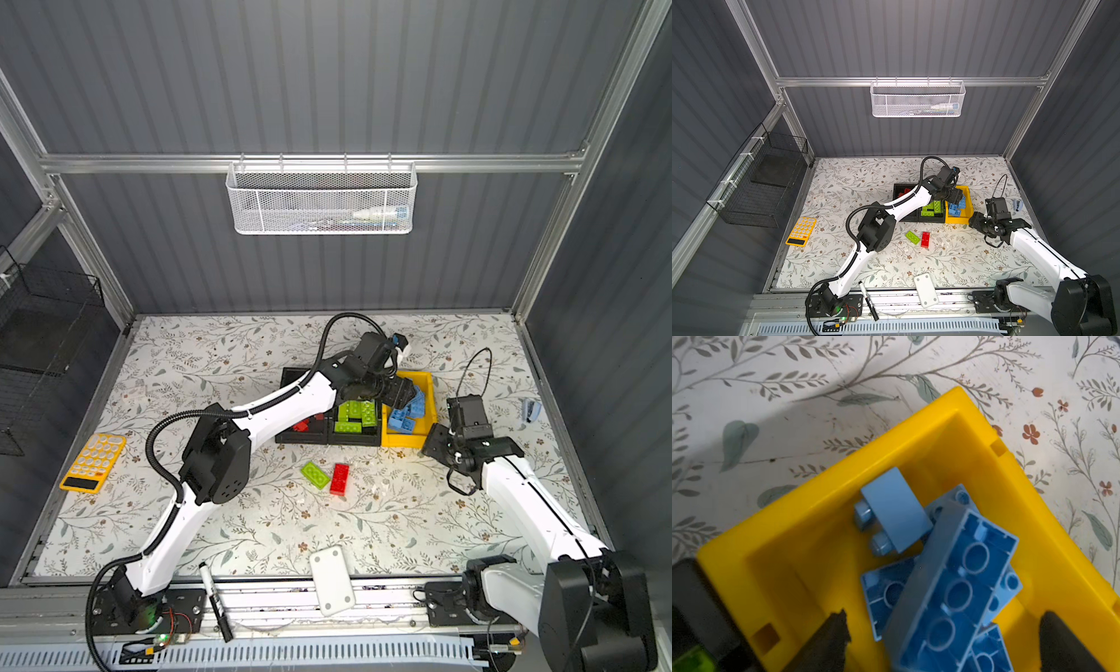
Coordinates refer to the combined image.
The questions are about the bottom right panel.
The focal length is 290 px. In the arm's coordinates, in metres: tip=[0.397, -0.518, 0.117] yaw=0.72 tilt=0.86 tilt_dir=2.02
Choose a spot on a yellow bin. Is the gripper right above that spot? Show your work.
Yellow bin: pixel (1066, 563)
Going straight down, the gripper lands at: (924, 619)
Error right in the image ≈ 0.063 m
Error up in the image ≈ 0.019 m
Image right, in the arm's axes = (cos(yaw), sin(yaw)) = (cos(0.72), sin(0.72)) = (0.752, 0.659)
Image up, in the arm's axes = (-sin(yaw), cos(yaw)) = (-0.659, 0.752)
Move = error right × image right + error up × image up = 0.063 × (0.752, 0.659) + 0.019 × (-0.659, 0.752) = (0.035, 0.056) m
New position = tip + move = (0.397, -0.518) + (0.035, 0.056) = (0.432, -0.462) m
Length of the move = √(0.035² + 0.056²) = 0.066 m
Lined up (within 0.02 m)? 0.066 ≥ 0.02, so no
